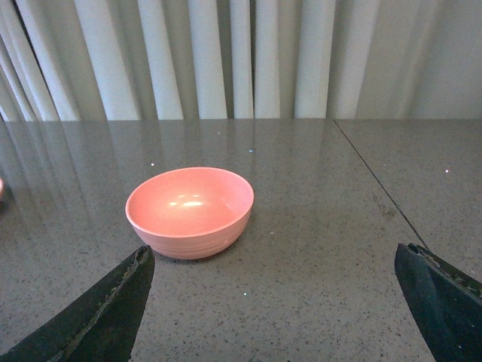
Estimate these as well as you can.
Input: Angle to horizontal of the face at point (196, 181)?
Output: approximately 78°
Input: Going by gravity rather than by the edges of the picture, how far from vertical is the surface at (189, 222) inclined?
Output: approximately 83°
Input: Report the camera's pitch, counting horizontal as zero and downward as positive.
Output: approximately 30°
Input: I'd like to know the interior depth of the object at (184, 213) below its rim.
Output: approximately 6 cm
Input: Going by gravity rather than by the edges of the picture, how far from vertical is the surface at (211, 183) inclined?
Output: approximately 8°
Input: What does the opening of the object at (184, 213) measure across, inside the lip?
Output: approximately 13 cm
